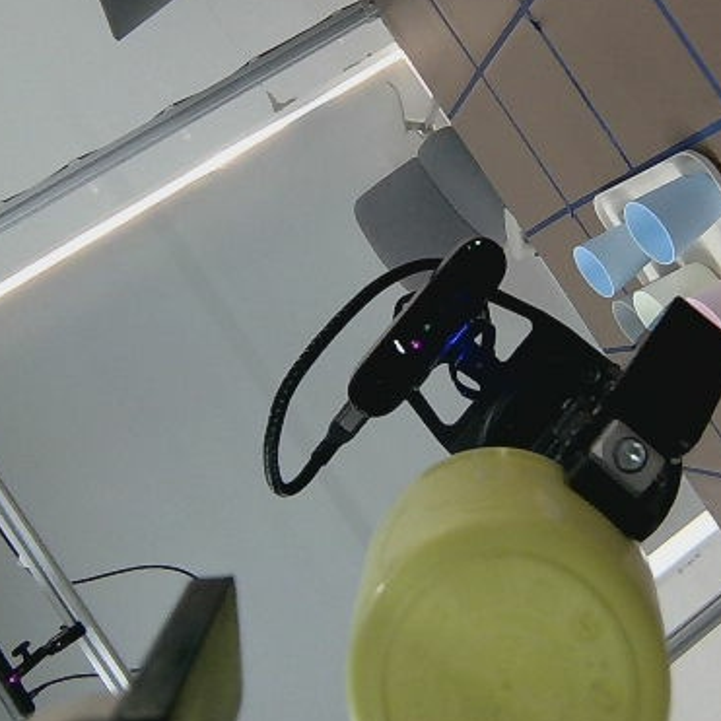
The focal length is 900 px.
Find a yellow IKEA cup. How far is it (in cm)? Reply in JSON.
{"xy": [506, 617], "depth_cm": 23.1}
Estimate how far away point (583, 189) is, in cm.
123.3
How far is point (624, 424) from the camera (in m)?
0.265
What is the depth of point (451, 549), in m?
0.236
